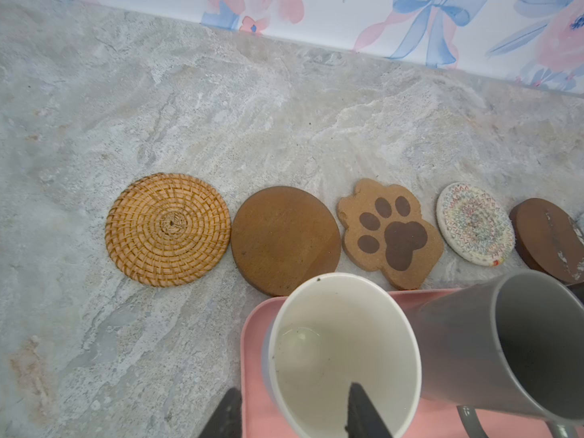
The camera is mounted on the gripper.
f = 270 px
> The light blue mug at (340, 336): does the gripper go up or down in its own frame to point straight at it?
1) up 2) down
2)
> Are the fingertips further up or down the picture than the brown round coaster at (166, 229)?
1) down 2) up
1)
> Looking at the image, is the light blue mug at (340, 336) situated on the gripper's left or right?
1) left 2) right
2)
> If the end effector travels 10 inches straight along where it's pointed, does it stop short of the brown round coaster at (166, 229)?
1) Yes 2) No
2)
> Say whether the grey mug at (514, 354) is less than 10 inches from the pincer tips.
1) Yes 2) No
1)
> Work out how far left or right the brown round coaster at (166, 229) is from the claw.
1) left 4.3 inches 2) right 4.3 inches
1)
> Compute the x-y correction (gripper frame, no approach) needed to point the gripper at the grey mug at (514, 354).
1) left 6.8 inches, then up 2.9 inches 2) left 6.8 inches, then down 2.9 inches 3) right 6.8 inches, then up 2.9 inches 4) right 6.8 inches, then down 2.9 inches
4)
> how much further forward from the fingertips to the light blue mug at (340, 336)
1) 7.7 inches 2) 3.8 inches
2)
